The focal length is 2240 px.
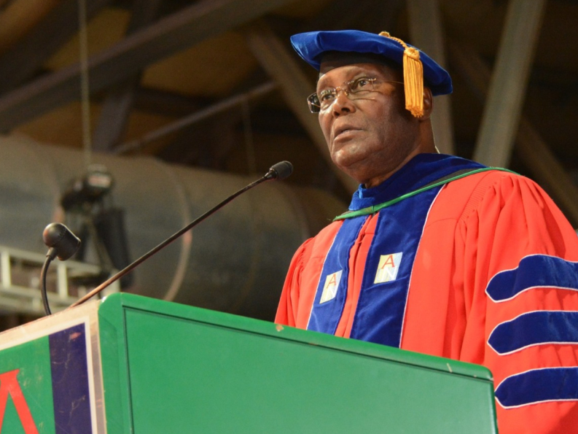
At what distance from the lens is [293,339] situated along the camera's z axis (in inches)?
103

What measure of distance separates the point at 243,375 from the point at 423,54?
1.81m

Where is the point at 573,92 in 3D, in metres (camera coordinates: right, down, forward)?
(2.66, -1.16, 20.87)

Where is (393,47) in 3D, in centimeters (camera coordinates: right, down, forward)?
(20, -32, 417)

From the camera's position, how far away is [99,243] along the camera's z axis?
11.5m

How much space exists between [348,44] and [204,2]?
9.07 m

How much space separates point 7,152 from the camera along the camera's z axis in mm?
11536

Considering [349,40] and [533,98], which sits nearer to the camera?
[349,40]

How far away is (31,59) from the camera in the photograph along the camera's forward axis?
14.8 meters

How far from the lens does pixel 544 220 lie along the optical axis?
3591 millimetres

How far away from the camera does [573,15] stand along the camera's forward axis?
60.5 feet

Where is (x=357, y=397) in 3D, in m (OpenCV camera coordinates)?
(0.08, 0.22, 2.71)

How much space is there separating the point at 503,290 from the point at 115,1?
11604mm

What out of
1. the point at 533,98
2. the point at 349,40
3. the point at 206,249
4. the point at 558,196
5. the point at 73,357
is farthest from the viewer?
the point at 533,98

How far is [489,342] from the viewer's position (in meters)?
3.34

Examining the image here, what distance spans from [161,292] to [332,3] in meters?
4.17

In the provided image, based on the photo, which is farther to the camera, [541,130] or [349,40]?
[541,130]

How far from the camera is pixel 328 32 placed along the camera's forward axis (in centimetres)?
430

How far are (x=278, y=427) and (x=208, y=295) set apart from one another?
973cm

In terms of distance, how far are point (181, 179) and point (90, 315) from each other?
34.3 ft

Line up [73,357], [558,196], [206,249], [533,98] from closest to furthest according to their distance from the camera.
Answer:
[73,357], [206,249], [558,196], [533,98]

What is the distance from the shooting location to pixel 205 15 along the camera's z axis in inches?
519

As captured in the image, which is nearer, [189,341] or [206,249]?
[189,341]
